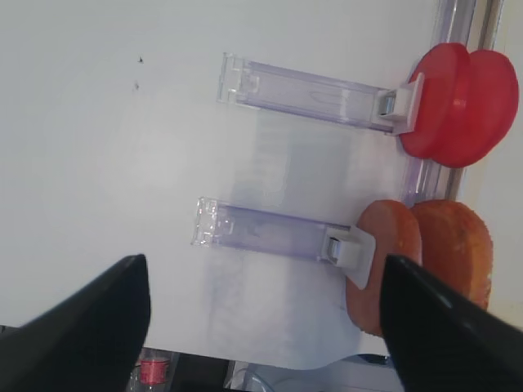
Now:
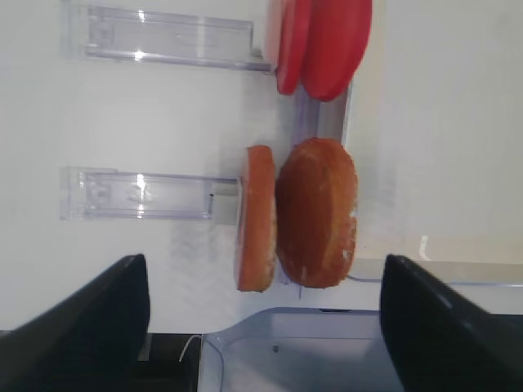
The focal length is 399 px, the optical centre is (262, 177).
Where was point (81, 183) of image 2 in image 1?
[212, 213]
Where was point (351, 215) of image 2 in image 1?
[488, 276]
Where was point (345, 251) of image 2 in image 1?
hidden
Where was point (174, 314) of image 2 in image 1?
[274, 346]
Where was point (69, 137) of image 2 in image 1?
[208, 172]
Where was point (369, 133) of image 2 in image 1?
[474, 197]
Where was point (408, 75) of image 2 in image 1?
[514, 148]
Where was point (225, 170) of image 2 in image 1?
[338, 216]
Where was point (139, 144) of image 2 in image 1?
[266, 185]
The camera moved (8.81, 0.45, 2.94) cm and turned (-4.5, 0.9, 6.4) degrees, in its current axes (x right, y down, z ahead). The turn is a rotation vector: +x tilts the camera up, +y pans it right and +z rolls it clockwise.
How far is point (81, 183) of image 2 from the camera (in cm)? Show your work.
Same point in image 1: (212, 213)
Lens distortion: small
Corrected for the turn = (212, 213) rotated by (4.5, -0.9, -6.4) degrees = (208, 187)
Shift in x = 208 - 81 = 127 px
Pixels from centre = 208 - 262 = -54 px
Depth = (focal length · move right - pixels from centre · move ahead) / shift = (399 · 8.81 - (-54) · 2.94) / 127 = (3515.19 - (-158.76)) / 127 = 3673.95 / 127 = 28.9 cm
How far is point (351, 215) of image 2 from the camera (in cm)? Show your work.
Same point in image 1: (488, 276)
Lens distortion: small
Corrected for the turn = (488, 276) rotated by (4.5, -0.9, -6.4) degrees = (484, 218)
Shift in x = 484 - 351 = 133 px
Pixels from centre = 484 - 262 = 222 px
Depth = (focal length · move right - pixels from centre · move ahead) / shift = (399 · 8.81 - 222 · 2.94) / 133 = (3515.19 - 652.68) / 133 = 2862.51 / 133 = 21.5 cm
